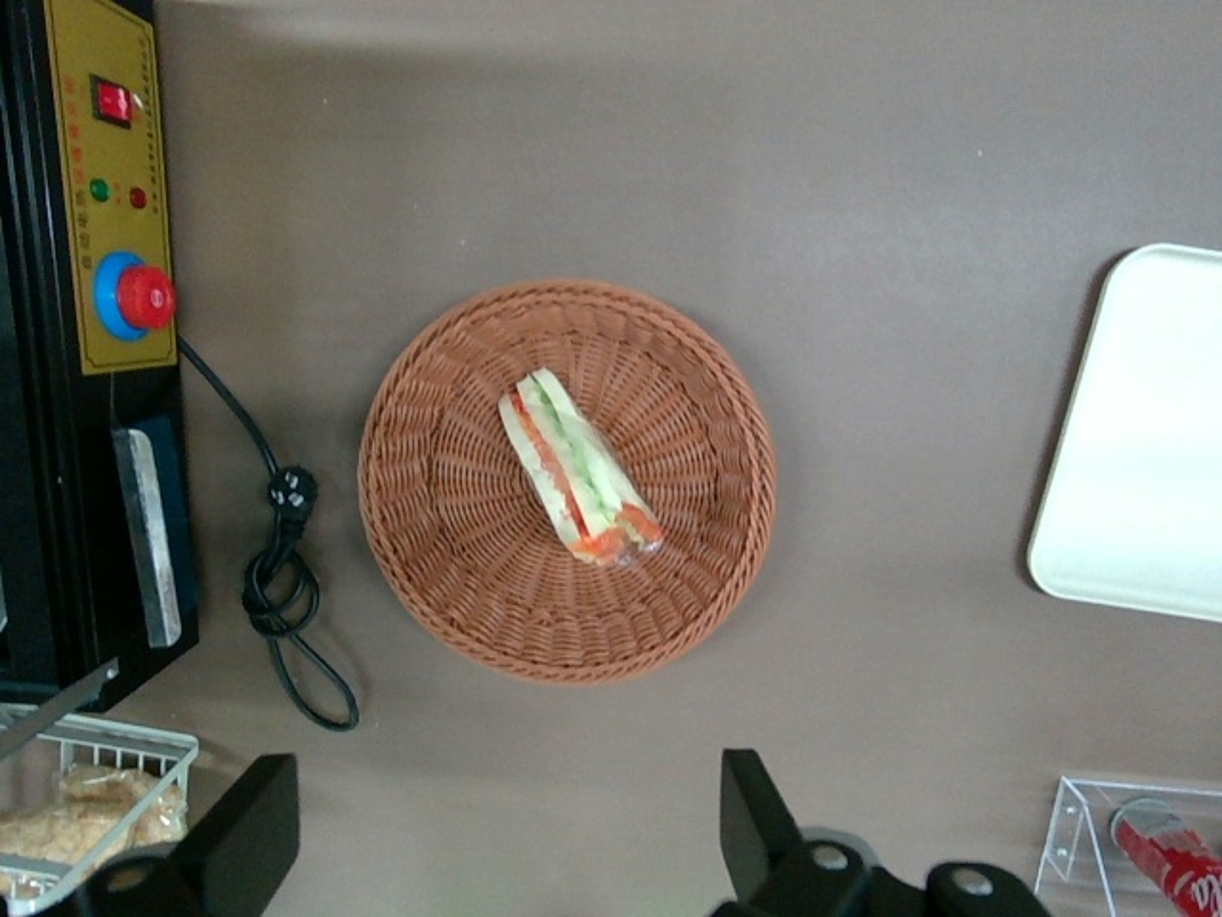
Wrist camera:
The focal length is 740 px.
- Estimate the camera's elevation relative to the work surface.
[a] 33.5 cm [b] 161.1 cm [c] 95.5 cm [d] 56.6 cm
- d
